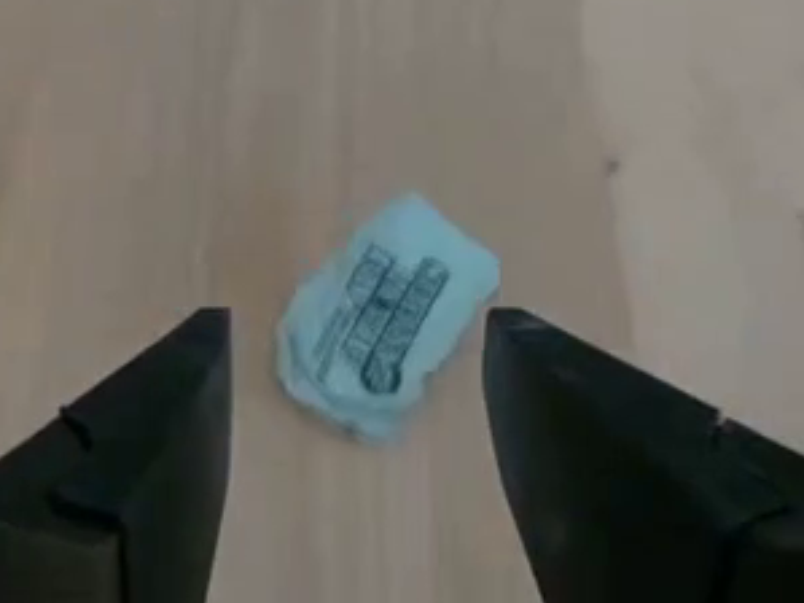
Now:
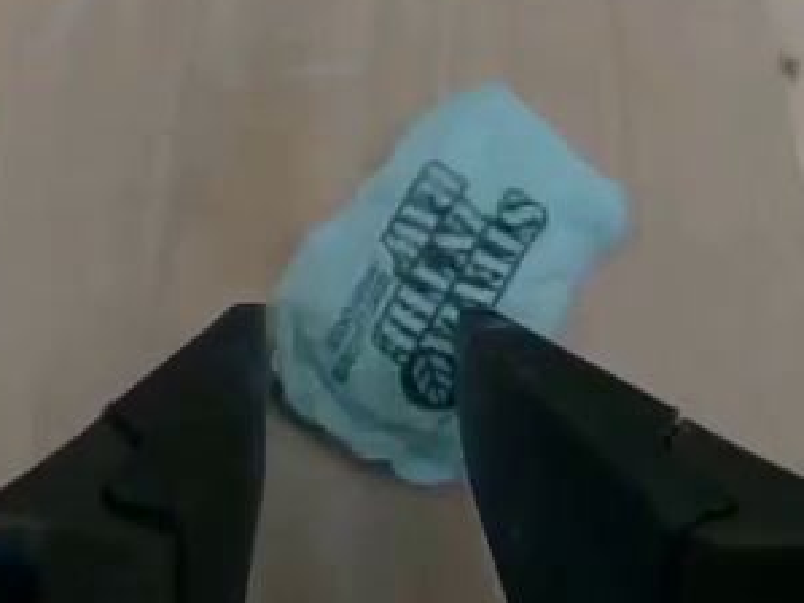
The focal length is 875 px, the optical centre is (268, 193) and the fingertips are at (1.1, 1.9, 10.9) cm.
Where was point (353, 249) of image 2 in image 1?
[325, 298]
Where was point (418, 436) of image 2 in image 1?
[370, 413]
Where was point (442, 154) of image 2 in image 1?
[380, 236]
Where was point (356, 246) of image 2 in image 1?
[327, 296]
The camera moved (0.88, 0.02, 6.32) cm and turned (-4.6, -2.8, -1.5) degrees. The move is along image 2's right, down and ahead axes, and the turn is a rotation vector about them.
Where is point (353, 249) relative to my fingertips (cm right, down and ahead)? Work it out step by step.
Same point in image 1: (325, 298)
Lens distortion: small
Without the rotation = (325, 298) rotated by (4.6, 2.8, 1.5) degrees = (366, 230)
Shift in y = 230 - 249 = -19 px
Pixels from centre = 230 - 193 = 37 px
Depth = (focal length * move down - pixels from centre * move ahead) / shift = (875 * 0.02 - 37 * 6.32) / (-19) = (17.5 - 233.84) / (-19) = -216.34 / (-19) = 11.4 cm
Right of the camera = (x - centre x) * depth / focal length = (353 - 268) * 11.4 / 875 = 1.1 cm
Down from the camera = (y - centre y) * depth / focal length = (249 - 193) * 11.4 / 875 = 0.7 cm
Offset = (right, down, depth) - fingertips = (1.1, 0.7, 11.4) - (1.1, 1.9, 10.9) = (0.0, -1.2, 0.5) cm
Would the fingertips close on that exact spot? maybe
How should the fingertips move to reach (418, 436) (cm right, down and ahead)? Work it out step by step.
Same point in image 1: (370, 413)
Lens distortion: small
Without the rotation = (370, 413) rotated by (4.6, 2.8, 1.5) degrees = (407, 344)
Shift in y = 344 - 436 = -92 px
Pixels from centre = 344 - 193 = 151 px
Depth = (focal length * move down - pixels from centre * move ahead) / shift = (875 * 0.02 - 151 * 6.32) / (-92) = (17.5 - 954.32) / (-92) = -936.82 / (-92) = 10.2 cm
Right of the camera = (x - centre x) * depth / focal length = (418 - 268) * 10.2 / 875 = 1.7 cm
Down from the camera = (y - centre y) * depth / focal length = (436 - 193) * 10.2 / 875 = 2.8 cm
Offset = (right, down, depth) - fingertips = (1.7, 2.8, 10.2) - (1.1, 1.9, 10.9) = (0.6, 0.9, -0.7) cm
Would the fingertips close on that exact spot? yes
